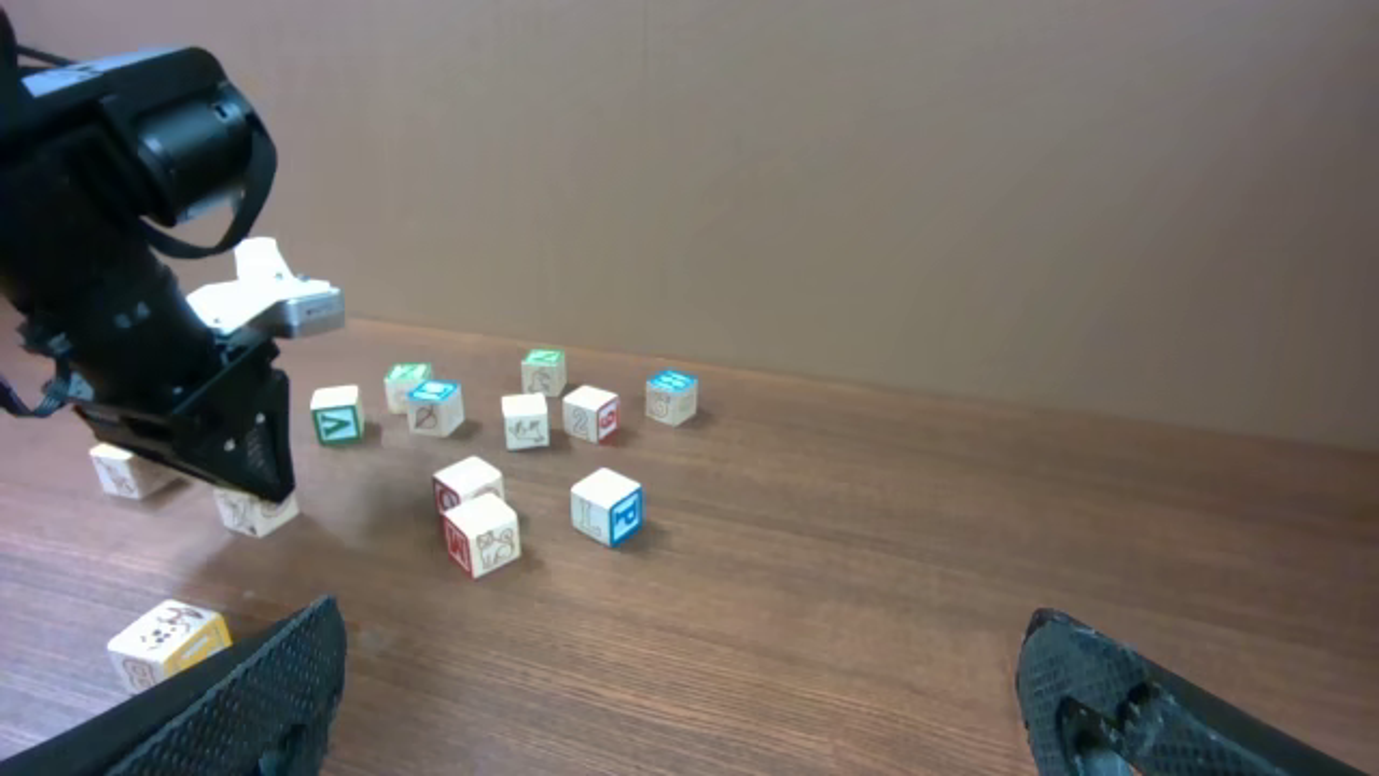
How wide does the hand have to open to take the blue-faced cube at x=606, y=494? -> About 4.5 centimeters across.
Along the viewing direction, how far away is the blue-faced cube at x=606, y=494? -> About 39.8 centimeters from the camera.
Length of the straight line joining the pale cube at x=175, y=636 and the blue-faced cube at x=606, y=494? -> Around 20.6 centimeters, point to point.
